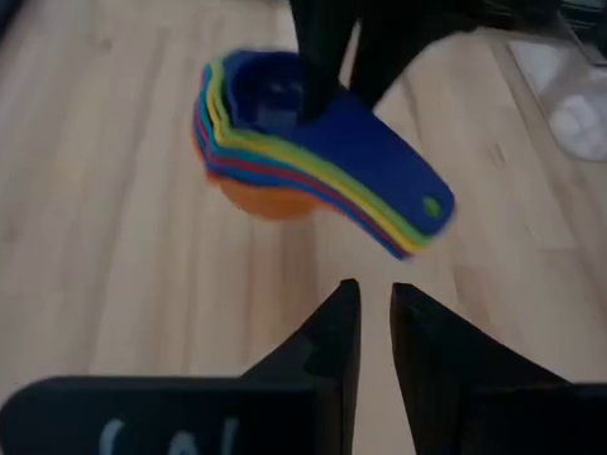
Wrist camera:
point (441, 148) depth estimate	401 millimetres.
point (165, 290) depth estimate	287 millimetres.
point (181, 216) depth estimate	320 millimetres.
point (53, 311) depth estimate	271 millimetres.
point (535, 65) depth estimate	514 millimetres.
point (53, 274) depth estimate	284 millimetres.
